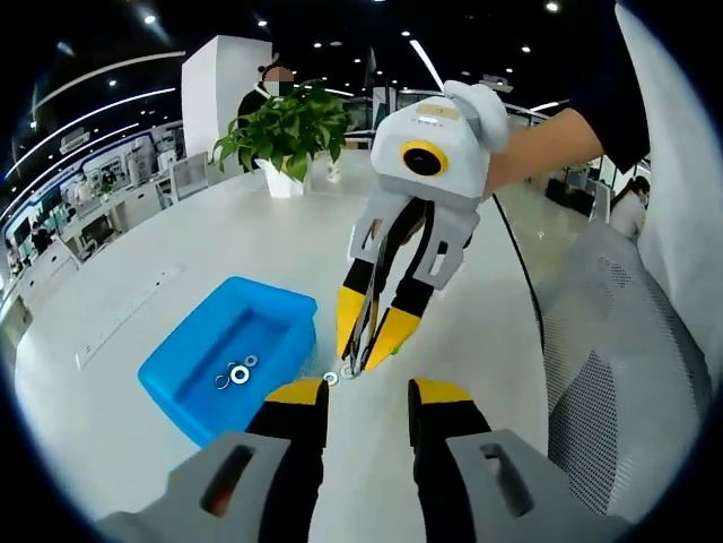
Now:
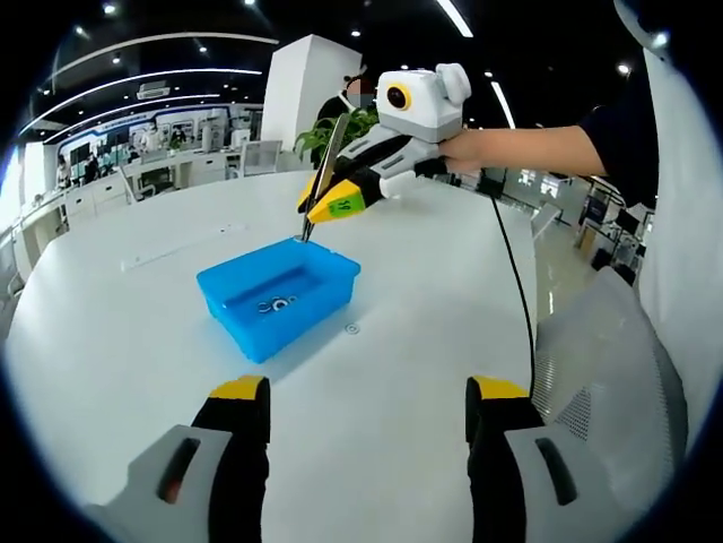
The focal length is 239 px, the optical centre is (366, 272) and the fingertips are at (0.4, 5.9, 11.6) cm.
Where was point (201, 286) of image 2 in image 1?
[145, 386]
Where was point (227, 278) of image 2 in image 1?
[172, 361]
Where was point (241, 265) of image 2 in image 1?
[182, 336]
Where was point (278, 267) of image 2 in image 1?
[224, 321]
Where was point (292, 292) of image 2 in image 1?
[249, 350]
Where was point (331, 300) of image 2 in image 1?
[295, 355]
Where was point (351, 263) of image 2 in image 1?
[304, 298]
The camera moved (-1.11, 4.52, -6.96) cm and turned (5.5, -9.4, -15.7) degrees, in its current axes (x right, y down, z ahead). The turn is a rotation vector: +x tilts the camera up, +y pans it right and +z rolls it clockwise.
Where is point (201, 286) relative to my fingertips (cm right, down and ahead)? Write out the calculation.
Same point in image 1: (145, 386)
Lens distortion: too large to triangulate
Depth by eye ≈ 20.6 cm
Right of the camera ≈ -17.2 cm
Down from the camera ≈ 1.5 cm
Offset = (right, down, depth) - fingertips = (-17.2, 1.5, 20.6) - (0.4, 5.9, 11.6) = (-17.6, -4.4, 9.0) cm
Would the fingertips close on that exact spot? no
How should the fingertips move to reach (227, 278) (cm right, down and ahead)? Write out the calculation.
Same point in image 1: (172, 361)
Lens distortion: too large to triangulate
Depth by eye ≈ 25.7 cm
Right of the camera ≈ -16.9 cm
Down from the camera ≈ 0.8 cm
Offset = (right, down, depth) - fingertips = (-16.9, 0.8, 25.7) - (0.4, 5.9, 11.6) = (-17.3, -5.1, 14.1) cm
Would the fingertips close on that exact spot? no
